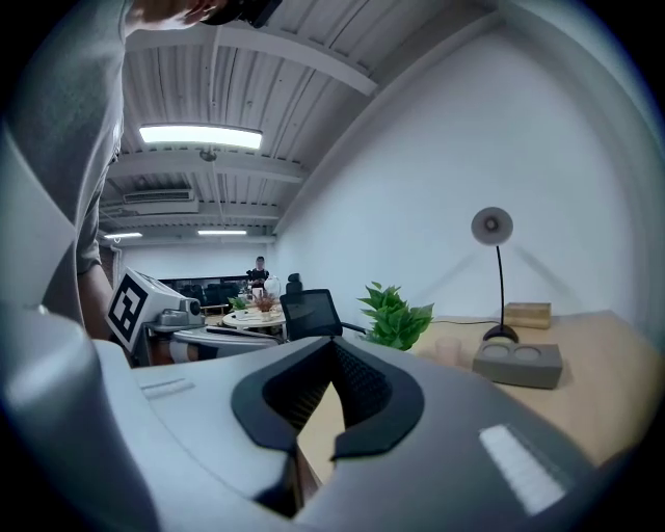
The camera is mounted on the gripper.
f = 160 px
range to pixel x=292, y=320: 110.1cm
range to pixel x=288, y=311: 111.5cm
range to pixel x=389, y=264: 118.6cm
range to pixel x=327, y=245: 193.0cm
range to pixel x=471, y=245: 69.5cm
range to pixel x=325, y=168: 187.3cm
